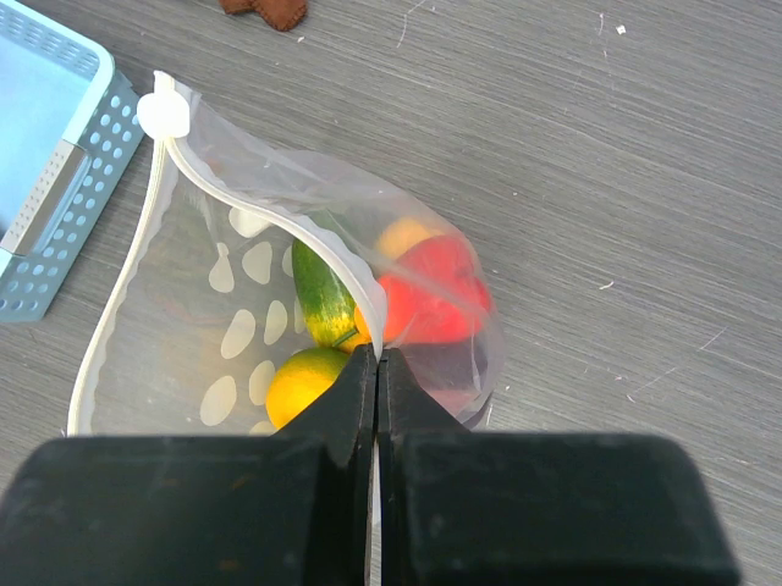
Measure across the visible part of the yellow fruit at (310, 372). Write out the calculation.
Real size ≈ 5.8 cm
Edge pixels: (266, 410), (337, 349)
Size in the image = sqrt((337 - 266)^2 + (410 - 349)^2) = 94 px
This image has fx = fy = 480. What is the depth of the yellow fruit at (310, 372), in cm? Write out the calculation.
Distance = focal length * real size / size in the image = 480 * 5.8 / 94 = 29.6 cm
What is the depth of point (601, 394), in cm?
37.0
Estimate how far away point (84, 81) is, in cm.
38.8
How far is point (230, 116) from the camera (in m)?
0.387
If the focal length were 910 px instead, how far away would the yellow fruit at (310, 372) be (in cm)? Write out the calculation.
Distance = focal length * real size / size in the image = 910 * 5.8 / 94 = 56.1 cm
